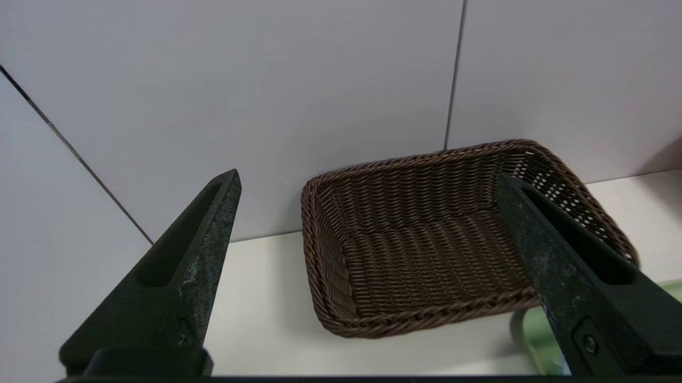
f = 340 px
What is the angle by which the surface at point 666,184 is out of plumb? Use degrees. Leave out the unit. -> 90
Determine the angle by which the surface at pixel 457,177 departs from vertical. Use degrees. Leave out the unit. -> 7
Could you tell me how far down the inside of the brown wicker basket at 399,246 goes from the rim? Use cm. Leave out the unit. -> 9.6
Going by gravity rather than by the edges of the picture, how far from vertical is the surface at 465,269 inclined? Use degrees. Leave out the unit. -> 89
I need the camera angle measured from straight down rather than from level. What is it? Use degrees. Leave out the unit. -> 45
